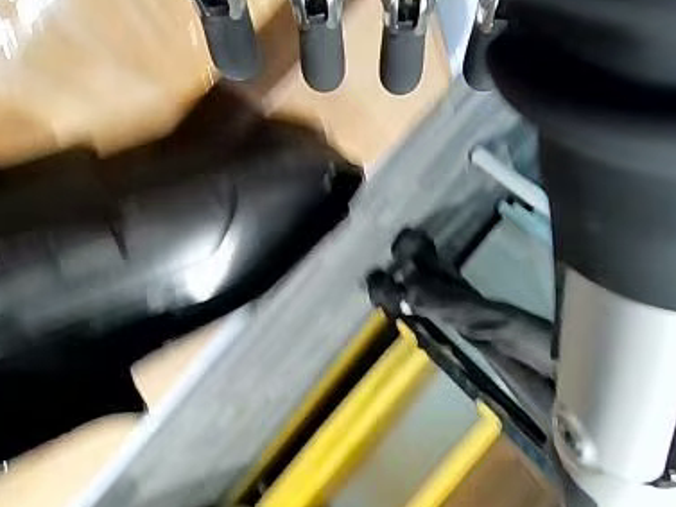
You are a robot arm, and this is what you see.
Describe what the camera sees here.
A shiny black rounded object fills much of the left side, in front of a tan surface, and a grey bar runs diagonally across the middle. Below the bar are yellow strips and some dark, cable-like parts, with a black and silver cylindrical part on the right. A row of dark rounded tips with metal fittings hangs in from the top edge, and much of the view is blurry.
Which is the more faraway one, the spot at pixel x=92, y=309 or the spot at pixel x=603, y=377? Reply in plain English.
The spot at pixel x=92, y=309, I'd say.
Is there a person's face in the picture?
No, there isn't.
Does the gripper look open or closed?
It's unclear, because only the dark fingertips along the top edge are in view and nothing shows whether they are closed on anything.
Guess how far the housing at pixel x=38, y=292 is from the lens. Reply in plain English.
Depth: 11 in.
